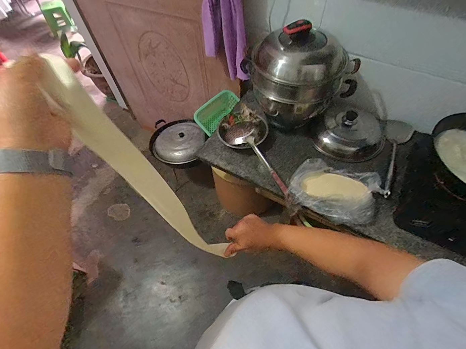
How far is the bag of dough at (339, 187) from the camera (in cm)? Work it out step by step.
Endpoints: (288, 182), (376, 204)
Physical span ≈ 31.3 cm
Span in pixels = √((376 − 288)² + (204 − 182)²) = 91 px
Focal length ≈ 240 px
Depth = focal length × physical span / span in pixels = 240 × 31.3 / 91 = 82.5 cm
